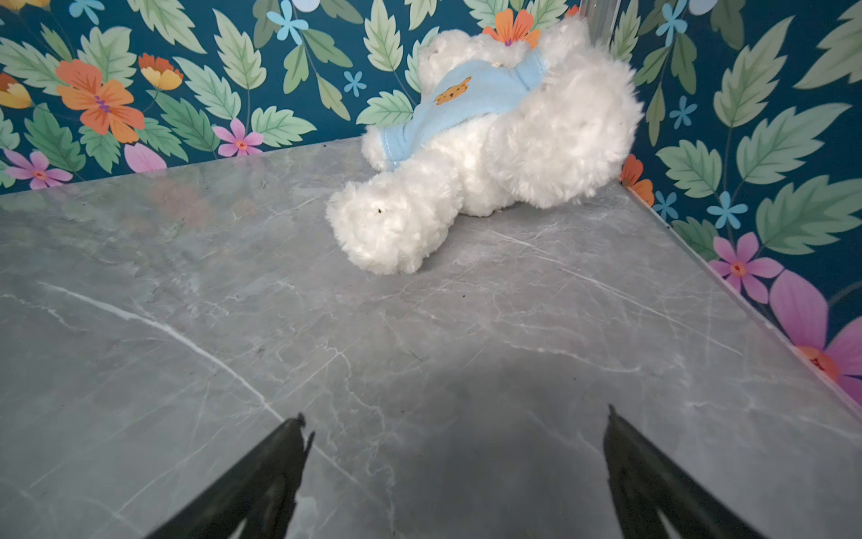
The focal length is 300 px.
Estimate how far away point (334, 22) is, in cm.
32.9
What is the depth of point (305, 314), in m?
0.23
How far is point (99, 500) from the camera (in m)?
0.16
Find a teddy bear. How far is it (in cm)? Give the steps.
Pixel: (522, 126)
Opposite edges: (343, 188), (628, 65)
Apparent size = sqrt((628 - 343)**2 + (188 - 65)**2) = 310 px
Actual size ~ 17.3 cm
Depth = focal length * actual size / apparent size = 300 * 17.3 / 310 = 16.7 cm
